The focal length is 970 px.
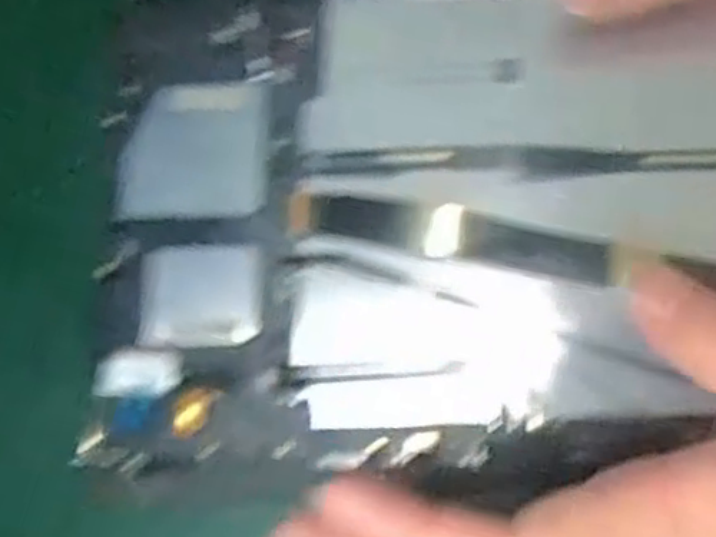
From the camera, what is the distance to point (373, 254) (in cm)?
29.7

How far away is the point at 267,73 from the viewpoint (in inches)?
12.18

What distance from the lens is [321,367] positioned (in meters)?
0.292

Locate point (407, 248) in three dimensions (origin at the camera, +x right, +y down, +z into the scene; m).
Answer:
(0.015, -0.006, 0.299)

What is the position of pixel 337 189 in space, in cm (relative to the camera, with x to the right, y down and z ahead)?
(-0.6, -2.4, 30.0)

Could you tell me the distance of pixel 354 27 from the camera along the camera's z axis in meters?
0.309

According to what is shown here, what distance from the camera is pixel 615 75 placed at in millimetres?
289

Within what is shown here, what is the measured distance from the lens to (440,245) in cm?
29.7

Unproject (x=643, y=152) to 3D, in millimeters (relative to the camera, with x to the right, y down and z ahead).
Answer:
(87, -36, 288)

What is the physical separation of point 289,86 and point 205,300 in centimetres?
7.0

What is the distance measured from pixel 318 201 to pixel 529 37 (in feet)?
0.270

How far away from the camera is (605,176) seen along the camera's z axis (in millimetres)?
290

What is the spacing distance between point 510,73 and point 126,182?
4.80 inches

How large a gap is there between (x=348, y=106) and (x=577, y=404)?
0.380ft

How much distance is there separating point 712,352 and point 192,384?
152 millimetres

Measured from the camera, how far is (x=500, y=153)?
29.7cm

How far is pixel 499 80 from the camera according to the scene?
299 mm

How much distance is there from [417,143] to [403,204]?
0.019 meters
